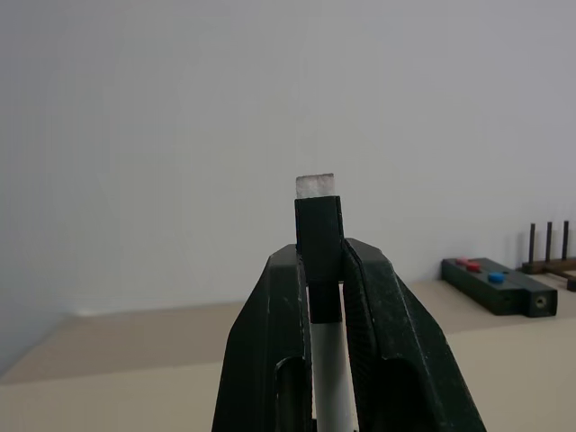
Tell me the distance from the viewpoint to point <265, 295>. Measure in centimetres.
7.3
Point <434, 269> nearer to the lens than point <500, 307>? Answer yes or no.
no
Seen from the camera, which is farther off, point <474, 311> or point <317, 415>?
point <474, 311>
Point <553, 307> is how far from the camera, in centimetres?
48.5
